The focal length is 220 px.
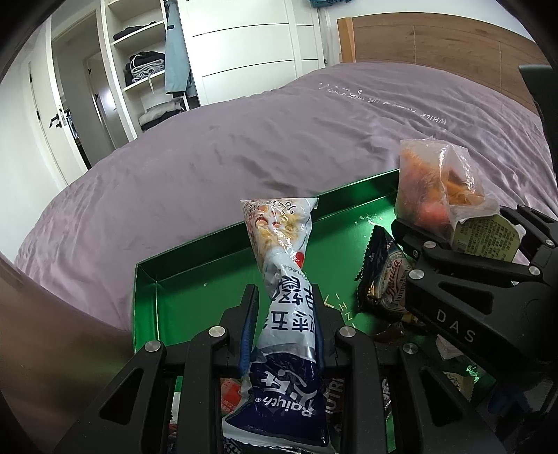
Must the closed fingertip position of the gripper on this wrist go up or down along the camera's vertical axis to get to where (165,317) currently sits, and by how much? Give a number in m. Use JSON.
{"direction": "down", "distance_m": 0.041}

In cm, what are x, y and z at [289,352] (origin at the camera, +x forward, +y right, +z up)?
(7.1, 0.4, -4.3)

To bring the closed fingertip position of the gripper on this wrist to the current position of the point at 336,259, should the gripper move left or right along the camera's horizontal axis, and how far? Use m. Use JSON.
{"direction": "right", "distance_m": 0.050}

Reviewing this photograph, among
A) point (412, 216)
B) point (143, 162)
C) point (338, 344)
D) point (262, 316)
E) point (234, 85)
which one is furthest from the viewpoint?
point (234, 85)

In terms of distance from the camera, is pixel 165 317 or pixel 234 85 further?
pixel 234 85

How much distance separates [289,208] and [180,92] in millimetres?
1340

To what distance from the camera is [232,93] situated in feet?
3.61

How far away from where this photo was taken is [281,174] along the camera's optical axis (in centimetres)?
26.3

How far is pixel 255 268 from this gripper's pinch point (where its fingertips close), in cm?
6.4

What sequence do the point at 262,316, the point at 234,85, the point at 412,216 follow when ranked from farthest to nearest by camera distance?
the point at 234,85, the point at 262,316, the point at 412,216

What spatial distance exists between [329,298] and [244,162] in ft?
0.74

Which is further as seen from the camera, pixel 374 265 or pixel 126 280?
pixel 126 280

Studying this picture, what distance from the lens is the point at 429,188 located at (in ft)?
0.36

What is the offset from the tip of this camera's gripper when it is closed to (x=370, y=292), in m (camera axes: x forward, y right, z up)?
(0.005, 0.063, -0.004)

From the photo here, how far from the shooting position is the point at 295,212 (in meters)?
0.13

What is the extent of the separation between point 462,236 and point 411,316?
65mm

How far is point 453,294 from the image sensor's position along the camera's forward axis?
0.218 feet

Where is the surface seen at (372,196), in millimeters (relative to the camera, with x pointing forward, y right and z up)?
(222, 103, 44)

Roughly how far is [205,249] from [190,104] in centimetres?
133.9

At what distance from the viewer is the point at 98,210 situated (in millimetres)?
309

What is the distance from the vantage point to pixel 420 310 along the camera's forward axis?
0.251 feet

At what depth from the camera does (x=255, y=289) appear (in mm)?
106

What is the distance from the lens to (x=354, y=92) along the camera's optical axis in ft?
1.86

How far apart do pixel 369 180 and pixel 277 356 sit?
194 millimetres

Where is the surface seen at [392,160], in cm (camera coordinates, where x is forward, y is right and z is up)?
(24.5, 14.9, 10.0)

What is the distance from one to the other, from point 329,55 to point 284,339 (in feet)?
5.79
